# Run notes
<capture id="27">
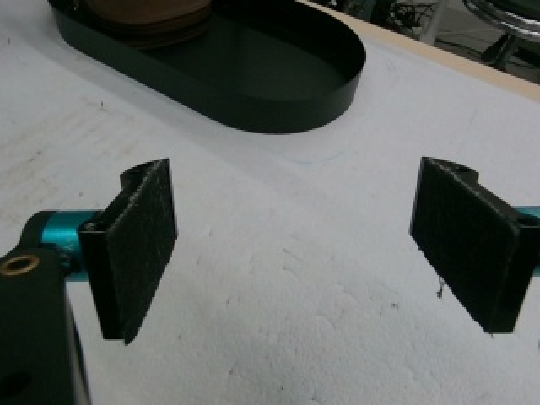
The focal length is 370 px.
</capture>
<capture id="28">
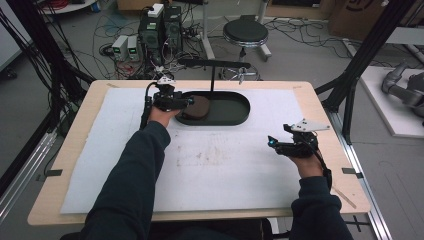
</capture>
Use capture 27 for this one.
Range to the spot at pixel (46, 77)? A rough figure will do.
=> 28 cm
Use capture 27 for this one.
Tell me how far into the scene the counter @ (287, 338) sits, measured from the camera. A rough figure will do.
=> 17 cm
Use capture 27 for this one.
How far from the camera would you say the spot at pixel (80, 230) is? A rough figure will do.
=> 7 cm
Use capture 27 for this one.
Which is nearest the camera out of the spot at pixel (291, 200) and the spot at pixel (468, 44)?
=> The spot at pixel (291, 200)
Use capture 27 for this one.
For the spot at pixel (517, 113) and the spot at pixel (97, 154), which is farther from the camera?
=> The spot at pixel (517, 113)
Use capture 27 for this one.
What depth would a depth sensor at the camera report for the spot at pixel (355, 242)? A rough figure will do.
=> 21 cm
